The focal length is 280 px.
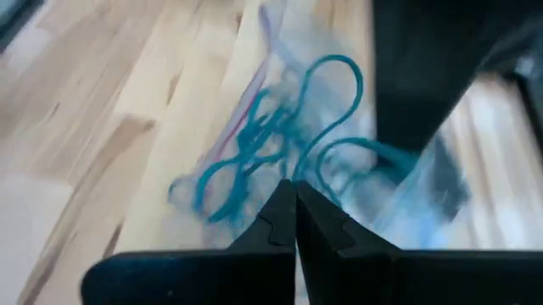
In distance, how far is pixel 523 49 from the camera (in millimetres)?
106

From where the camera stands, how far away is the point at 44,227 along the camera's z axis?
0.651 ft

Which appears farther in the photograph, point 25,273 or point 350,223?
point 25,273

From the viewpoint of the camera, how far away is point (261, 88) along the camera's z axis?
12.54 inches

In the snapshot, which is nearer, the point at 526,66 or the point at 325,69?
the point at 325,69

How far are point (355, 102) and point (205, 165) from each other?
0.711 feet

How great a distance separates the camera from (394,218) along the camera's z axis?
306 mm

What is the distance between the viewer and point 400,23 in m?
0.099

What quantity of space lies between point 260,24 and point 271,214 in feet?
1.106

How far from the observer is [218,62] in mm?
312

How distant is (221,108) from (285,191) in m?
0.213

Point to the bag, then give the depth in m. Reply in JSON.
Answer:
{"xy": [293, 173], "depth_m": 0.289}

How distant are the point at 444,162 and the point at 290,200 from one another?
289mm

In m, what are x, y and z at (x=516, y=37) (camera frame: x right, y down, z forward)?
(0.079, -0.037, 0.088)

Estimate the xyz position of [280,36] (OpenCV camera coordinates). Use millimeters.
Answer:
(12, -153, 364)

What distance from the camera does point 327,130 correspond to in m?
0.327

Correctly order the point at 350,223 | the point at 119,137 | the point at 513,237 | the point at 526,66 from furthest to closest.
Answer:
the point at 526,66
the point at 513,237
the point at 119,137
the point at 350,223

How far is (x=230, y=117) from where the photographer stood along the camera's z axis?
28.9cm
